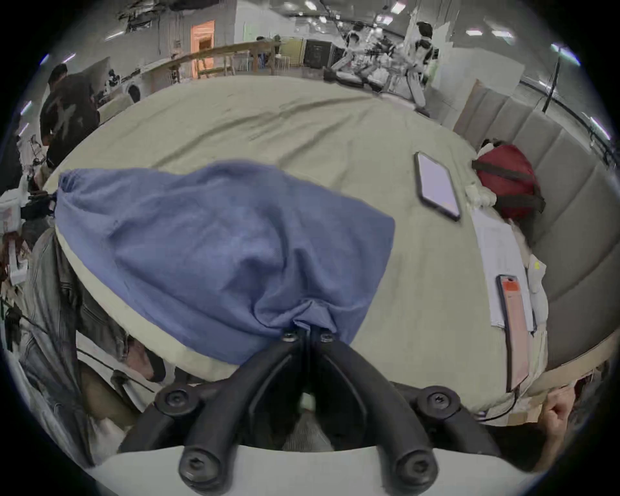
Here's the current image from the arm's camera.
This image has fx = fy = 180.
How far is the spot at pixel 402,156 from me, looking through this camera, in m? 0.281
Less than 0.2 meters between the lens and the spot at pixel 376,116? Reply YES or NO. NO
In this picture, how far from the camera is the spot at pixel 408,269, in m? 0.161
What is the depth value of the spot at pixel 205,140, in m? 0.225
